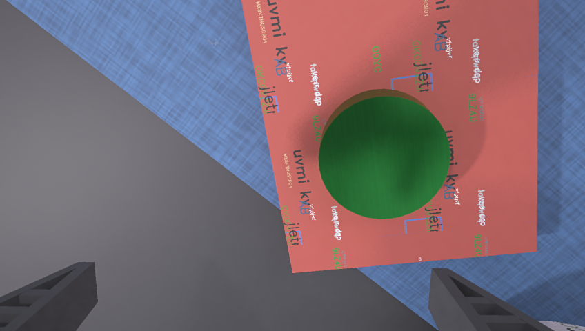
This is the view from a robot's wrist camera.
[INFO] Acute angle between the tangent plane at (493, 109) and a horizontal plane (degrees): 0
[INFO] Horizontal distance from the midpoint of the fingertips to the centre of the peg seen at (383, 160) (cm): 4.5
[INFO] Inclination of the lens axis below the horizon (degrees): 70
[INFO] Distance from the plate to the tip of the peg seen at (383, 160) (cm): 1.5
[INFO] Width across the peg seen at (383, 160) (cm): 4.7
